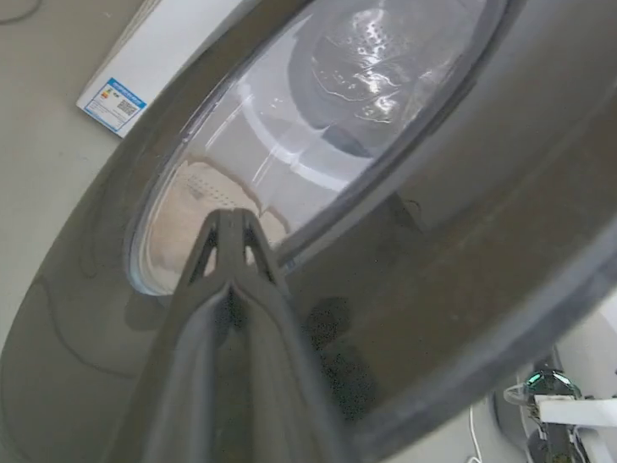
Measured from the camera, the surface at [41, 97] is 61cm away.
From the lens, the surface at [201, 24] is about 50cm away.
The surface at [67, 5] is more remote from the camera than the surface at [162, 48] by 15cm.
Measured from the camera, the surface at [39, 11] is 64cm away.
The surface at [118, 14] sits 77cm from the camera.
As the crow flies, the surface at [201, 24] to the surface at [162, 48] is 7cm.
